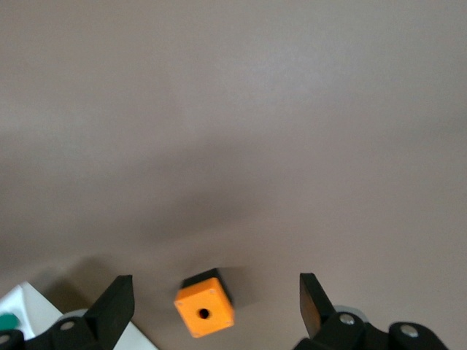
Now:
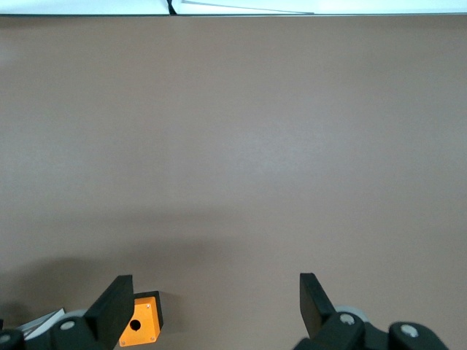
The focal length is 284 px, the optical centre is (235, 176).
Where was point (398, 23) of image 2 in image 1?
out of view
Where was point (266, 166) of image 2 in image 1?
[311, 81]
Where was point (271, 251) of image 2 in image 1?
[341, 190]
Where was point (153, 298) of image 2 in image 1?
[214, 279]
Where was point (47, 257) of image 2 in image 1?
[80, 263]
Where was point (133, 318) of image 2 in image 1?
[196, 308]
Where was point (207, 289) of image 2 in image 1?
[273, 252]
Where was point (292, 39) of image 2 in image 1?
out of view
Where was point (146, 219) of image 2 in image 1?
[176, 192]
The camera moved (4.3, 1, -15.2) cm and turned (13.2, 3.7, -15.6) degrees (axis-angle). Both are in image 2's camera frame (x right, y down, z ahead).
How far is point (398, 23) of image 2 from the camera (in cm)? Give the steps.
In image 1: out of view, so can't triangulate
Estimated depth ≈ 61.2 cm
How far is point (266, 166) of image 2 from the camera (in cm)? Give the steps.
In image 1: (311, 81)
Lens distortion: small
Corrected for the turn = (311, 81) rotated by (-13.2, -3.7, 15.6) degrees = (302, 170)
Disparity in x = 302 - 266 = 36 px
Pixels from centre = 302 - 235 = 67 px
Depth = (focal length × move right - pixels from centre × move ahead) / disparity = (284 × 4.3 - 67 × (-15.2)) / 36 = (1221.2 - (-1018.4)) / 36 = 2239.6 / 36 = 62.2 cm
